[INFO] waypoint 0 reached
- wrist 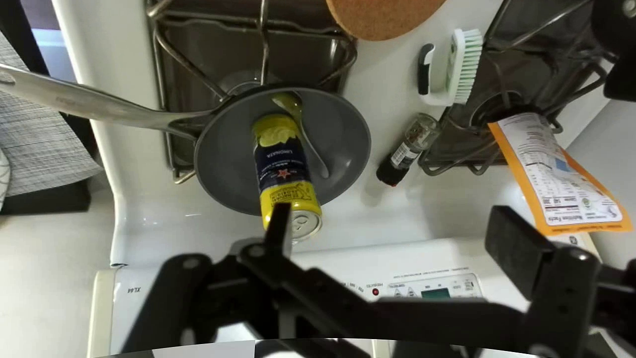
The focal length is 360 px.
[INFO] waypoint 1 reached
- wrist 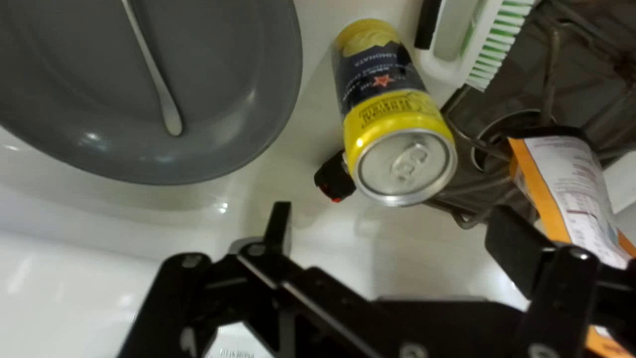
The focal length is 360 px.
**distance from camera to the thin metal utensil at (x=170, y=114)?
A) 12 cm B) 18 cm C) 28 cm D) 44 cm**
C) 28 cm

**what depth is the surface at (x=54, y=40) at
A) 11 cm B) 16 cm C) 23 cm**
C) 23 cm

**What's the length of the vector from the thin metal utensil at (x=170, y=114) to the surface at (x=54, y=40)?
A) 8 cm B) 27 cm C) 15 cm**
A) 8 cm

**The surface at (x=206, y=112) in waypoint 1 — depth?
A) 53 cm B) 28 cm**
B) 28 cm

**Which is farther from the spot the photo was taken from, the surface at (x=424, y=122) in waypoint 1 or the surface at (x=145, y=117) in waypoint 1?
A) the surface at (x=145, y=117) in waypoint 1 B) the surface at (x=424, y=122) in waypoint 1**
A) the surface at (x=145, y=117) in waypoint 1

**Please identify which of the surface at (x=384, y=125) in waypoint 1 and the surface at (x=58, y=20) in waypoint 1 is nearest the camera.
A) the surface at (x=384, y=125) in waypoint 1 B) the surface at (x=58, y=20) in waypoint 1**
A) the surface at (x=384, y=125) in waypoint 1

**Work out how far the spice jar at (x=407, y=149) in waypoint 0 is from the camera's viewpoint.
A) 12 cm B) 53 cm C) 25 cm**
B) 53 cm

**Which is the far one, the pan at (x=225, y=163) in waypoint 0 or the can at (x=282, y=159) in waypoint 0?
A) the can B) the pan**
B) the pan

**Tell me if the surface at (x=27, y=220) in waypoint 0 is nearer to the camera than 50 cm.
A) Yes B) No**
B) No

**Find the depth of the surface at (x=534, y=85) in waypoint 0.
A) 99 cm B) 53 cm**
B) 53 cm

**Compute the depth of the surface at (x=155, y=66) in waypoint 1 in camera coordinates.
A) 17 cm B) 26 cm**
B) 26 cm

